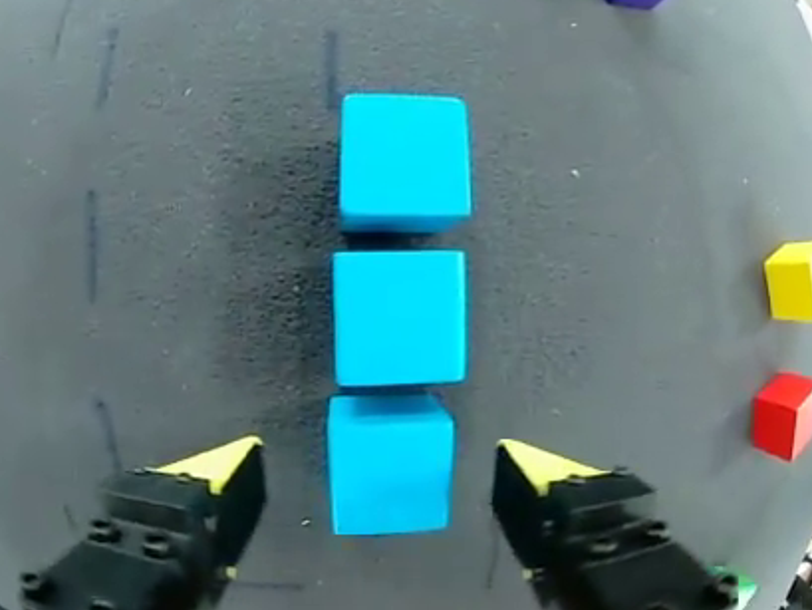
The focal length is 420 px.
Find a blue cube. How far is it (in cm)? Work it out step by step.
Pixel: (404, 142)
Edge pixels: (340, 162), (469, 162)
Size in the image = 469 − 340 = 129 px
Real size ≈ 3.0 cm
Distance from the camera = focal length × real size ÷ size in the image = 420 × 3.0 ÷ 129 = 9.8 cm
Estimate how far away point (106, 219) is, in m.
0.12
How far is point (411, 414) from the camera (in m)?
0.10
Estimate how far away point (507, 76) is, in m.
0.12
